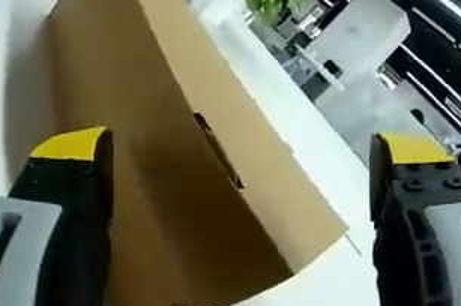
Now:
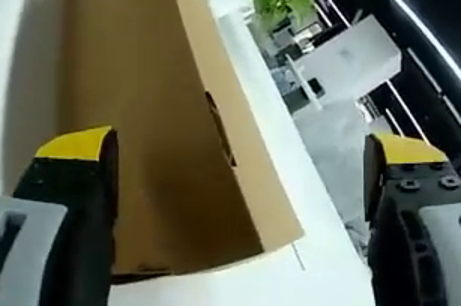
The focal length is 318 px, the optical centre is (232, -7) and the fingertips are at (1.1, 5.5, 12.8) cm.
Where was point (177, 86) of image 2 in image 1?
[165, 112]
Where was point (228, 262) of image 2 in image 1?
[259, 291]
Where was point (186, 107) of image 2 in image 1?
[178, 132]
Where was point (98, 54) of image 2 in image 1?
[87, 97]
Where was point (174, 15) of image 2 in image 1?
[151, 39]
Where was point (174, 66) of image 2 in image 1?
[159, 92]
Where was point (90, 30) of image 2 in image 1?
[76, 74]
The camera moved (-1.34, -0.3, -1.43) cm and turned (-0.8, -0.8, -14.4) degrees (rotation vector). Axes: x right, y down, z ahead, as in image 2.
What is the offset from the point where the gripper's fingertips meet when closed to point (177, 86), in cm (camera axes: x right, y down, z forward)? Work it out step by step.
In image 1: (165, 112)
Lens distortion: too large to triangulate
Estimated depth ≈ 15.9 cm
Right of the camera ≈ -2.9 cm
Down from the camera ≈ 4.8 cm
From the fingertips = (right, down, depth) - fingertips = (-2.9, 4.8, 15.9) - (1.1, 5.5, 12.8) = (-4.0, -0.7, 3.1) cm
Between the fingers? no
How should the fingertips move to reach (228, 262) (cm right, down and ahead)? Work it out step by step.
In image 1: (259, 291)
Lens distortion: too large to triangulate
Estimated depth ≈ 9.3 cm
Right of the camera ≈ -0.2 cm
Down from the camera ≈ 10.8 cm
From the fingertips = (right, down, depth) - fingertips = (-0.2, 10.8, 9.3) - (1.1, 5.5, 12.8) = (-1.3, 5.3, -3.5) cm
Between the fingers? no
